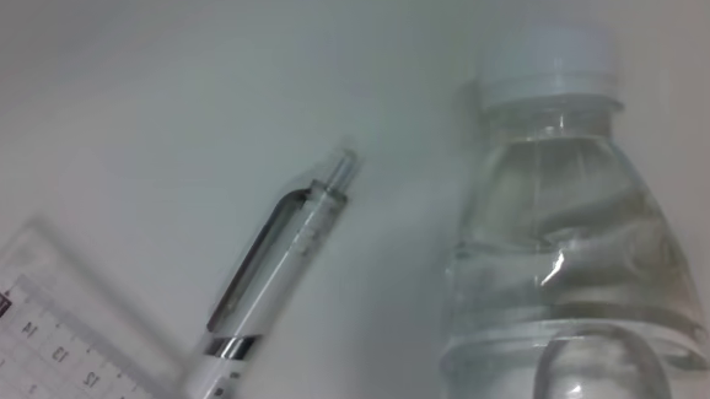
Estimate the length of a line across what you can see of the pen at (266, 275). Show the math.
Physical size ≈ 1.7 cm
Edge pixels: (241, 260), (293, 292)
Size in pixels = √((293 - 241)² + (292 - 260)²) = 61 px
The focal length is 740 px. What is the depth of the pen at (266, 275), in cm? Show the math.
Depth = focal length × physical size / size in pixels = 740 × 1.7 / 61 = 20.6 cm
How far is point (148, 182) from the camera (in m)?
0.213
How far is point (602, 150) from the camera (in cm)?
20.5
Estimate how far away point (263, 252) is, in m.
0.208
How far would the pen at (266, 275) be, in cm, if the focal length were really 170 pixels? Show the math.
Depth = focal length × physical size / size in pixels = 170 × 1.7 / 61 = 4.7 cm
